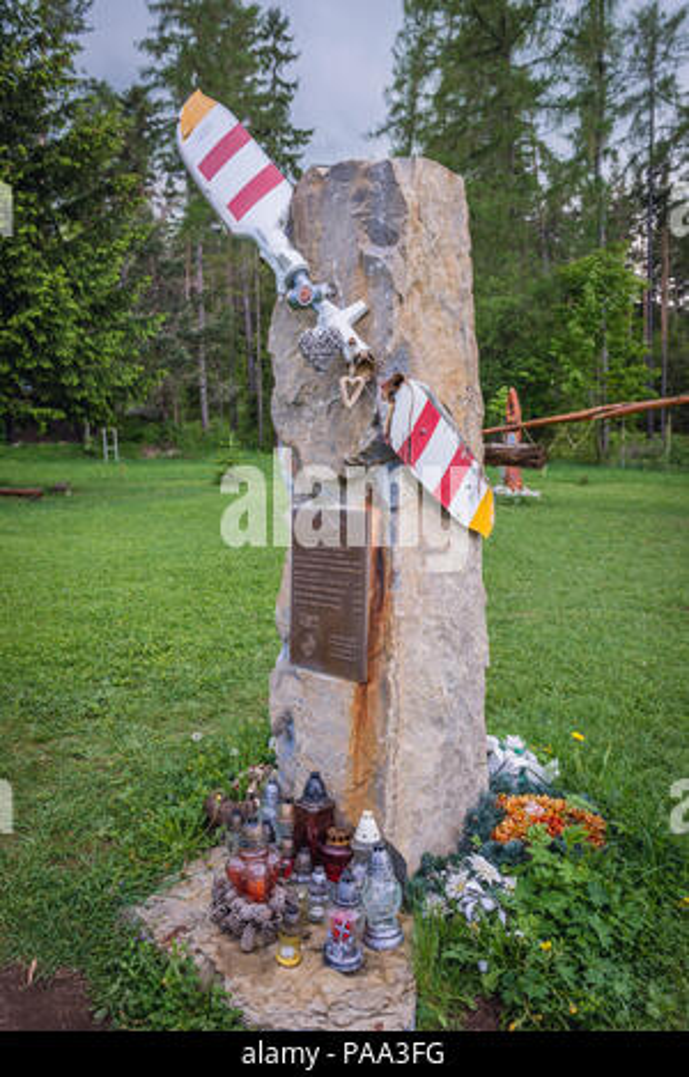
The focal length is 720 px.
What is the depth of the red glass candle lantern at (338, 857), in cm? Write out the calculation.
Edge pixels: (346, 827), (328, 881)
Actual span ≈ 22.7 cm
Span in pixels = √((346 − 328)² + (881 − 827)²) = 57 px
Distance = focal length × actual span ÷ span in pixels = 720 × 22.7 ÷ 57 = 286.7 cm
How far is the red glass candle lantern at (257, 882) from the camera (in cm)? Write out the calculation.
Edge pixels: (259, 856), (259, 903)
Actual span ≈ 17.8 cm
Span in pixels = 903 − 856 = 47 px
Distance = focal length × actual span ÷ span in pixels = 720 × 17.8 ÷ 47 = 272.7 cm
